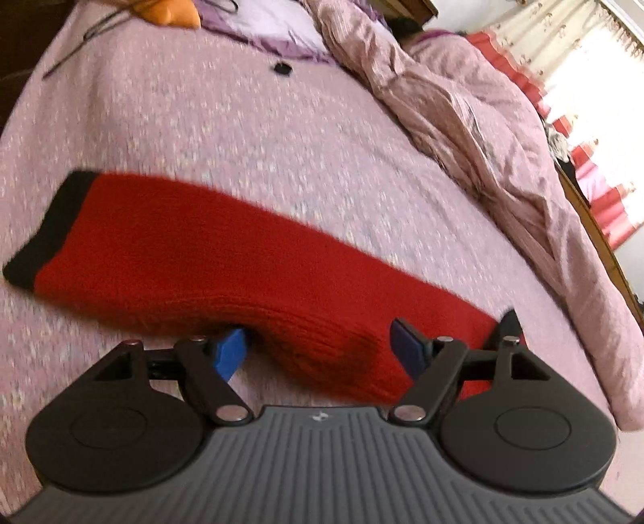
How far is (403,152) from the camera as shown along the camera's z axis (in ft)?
1.59

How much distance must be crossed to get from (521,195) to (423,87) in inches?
12.32

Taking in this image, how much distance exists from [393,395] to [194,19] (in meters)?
0.56

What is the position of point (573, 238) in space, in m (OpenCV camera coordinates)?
(0.573, -0.032, 0.506)

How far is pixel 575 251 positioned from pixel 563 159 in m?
1.93

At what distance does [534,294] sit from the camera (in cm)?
48.4

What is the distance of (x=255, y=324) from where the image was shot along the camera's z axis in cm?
13.3

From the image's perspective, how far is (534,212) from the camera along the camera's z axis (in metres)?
0.52

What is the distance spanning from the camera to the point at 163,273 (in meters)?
0.13

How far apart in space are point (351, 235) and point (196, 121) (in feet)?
0.57

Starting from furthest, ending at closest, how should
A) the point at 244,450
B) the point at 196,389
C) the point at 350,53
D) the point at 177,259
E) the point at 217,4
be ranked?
1. the point at 350,53
2. the point at 217,4
3. the point at 177,259
4. the point at 196,389
5. the point at 244,450

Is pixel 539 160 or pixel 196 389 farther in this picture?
pixel 539 160

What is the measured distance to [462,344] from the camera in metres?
0.09

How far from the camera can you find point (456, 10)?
1537mm

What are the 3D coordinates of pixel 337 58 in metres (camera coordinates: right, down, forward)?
(0.040, -0.510, 0.670)

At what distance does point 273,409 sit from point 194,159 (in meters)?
0.20

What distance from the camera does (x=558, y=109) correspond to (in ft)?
5.85

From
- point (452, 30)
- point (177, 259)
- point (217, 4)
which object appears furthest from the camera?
point (452, 30)

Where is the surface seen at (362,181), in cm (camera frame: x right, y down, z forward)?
(4.6, -8.0, 33.1)

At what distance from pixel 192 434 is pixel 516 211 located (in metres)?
0.67

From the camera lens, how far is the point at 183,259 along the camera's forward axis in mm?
137

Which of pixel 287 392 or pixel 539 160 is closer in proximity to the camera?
pixel 287 392

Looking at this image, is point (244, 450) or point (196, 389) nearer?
point (244, 450)
